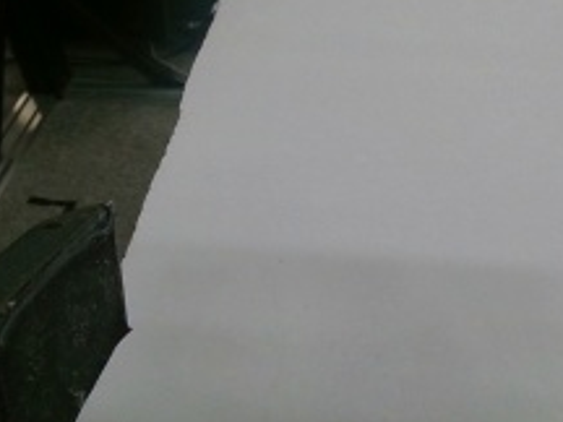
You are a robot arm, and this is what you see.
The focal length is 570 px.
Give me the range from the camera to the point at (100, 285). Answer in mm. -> 90 mm
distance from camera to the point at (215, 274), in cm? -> 15.5 cm
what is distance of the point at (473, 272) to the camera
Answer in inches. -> 6.1 in
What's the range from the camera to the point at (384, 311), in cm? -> 14.6 cm
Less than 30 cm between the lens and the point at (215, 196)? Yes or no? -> yes
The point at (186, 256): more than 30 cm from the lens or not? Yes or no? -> no
